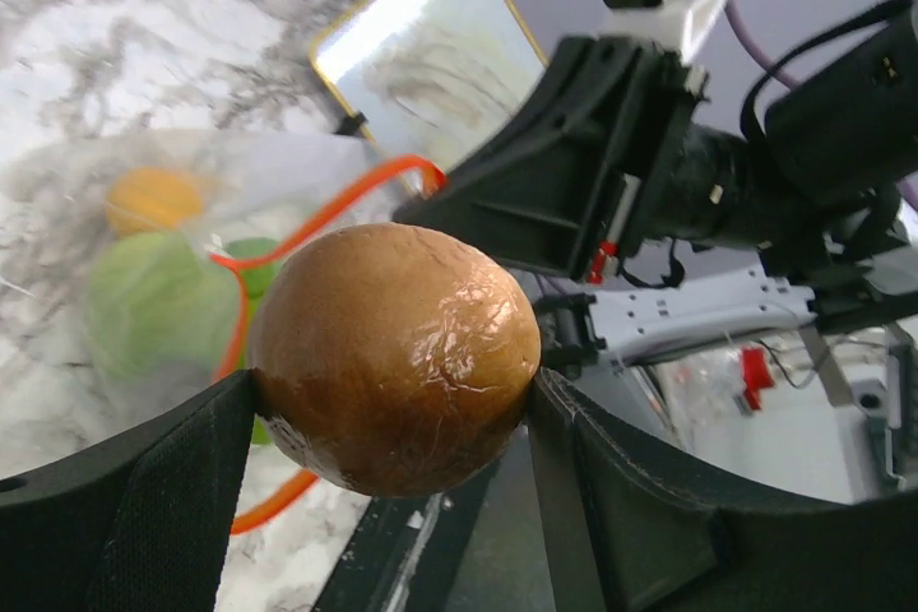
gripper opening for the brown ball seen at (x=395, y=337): 2.6 in
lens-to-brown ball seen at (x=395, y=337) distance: 4.7 in
